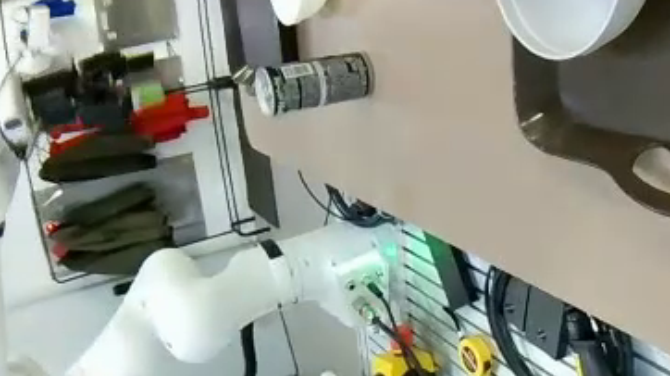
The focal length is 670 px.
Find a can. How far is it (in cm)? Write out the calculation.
Location: (332, 78)
Opposite edges: (256, 93), (372, 75)
Apparent span = √((372 − 256)² + (93 − 75)²) = 117 px
True span ≈ 12.2 cm
Distance = focal length × true span / apparent span = 670 × 12.2 / 117 = 69.9 cm
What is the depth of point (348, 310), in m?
1.130
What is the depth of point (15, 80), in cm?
65.6
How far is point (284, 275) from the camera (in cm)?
104.6
